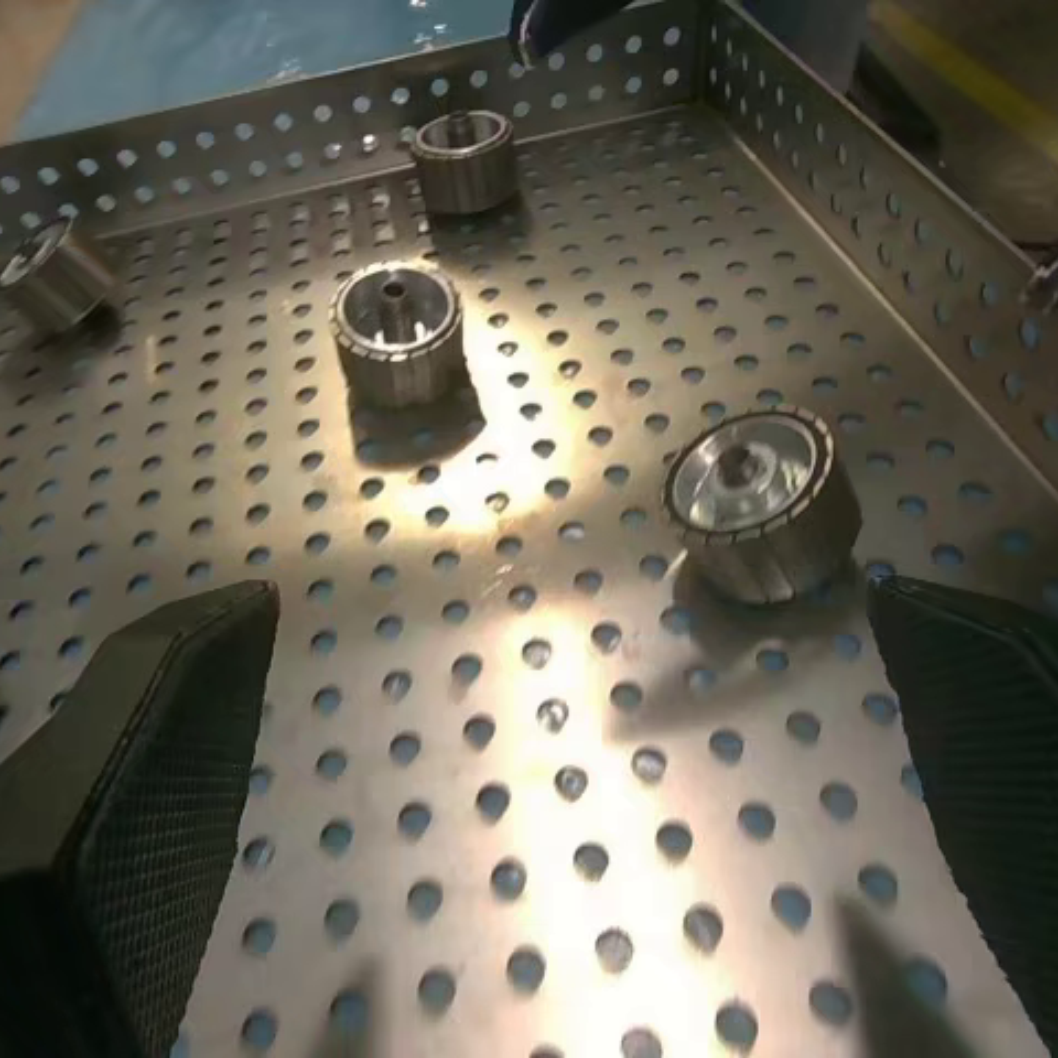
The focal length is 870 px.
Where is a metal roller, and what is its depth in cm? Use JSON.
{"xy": [759, 497], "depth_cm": 17.8}
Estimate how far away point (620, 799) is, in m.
0.16
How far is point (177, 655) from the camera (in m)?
0.08
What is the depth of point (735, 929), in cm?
14.4
